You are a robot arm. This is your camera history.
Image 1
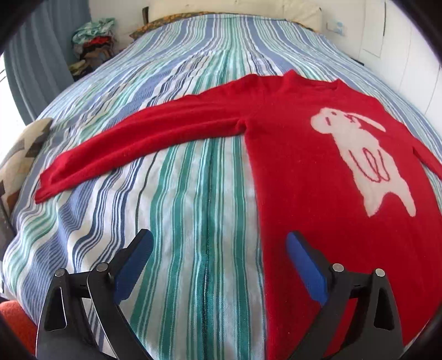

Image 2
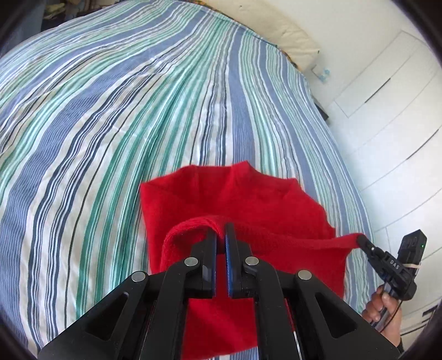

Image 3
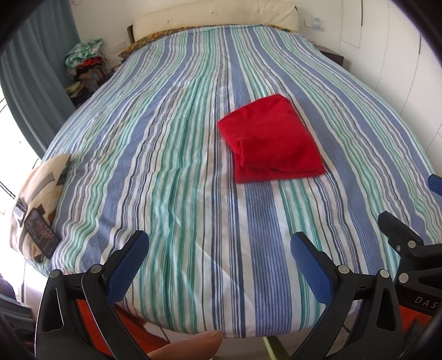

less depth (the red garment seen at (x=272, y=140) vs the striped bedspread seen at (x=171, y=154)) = the red garment
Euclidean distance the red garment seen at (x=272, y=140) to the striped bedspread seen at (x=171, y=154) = 226 mm
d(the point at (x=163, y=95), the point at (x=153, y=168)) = 388 mm
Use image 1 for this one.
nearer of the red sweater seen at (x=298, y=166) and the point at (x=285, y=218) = the point at (x=285, y=218)
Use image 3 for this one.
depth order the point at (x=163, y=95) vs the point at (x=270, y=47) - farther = the point at (x=270, y=47)
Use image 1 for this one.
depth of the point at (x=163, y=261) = 111 mm
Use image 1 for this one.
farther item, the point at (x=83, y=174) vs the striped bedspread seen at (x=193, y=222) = the point at (x=83, y=174)
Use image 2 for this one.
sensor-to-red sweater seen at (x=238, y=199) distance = 257 mm
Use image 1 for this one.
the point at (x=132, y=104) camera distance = 263 mm
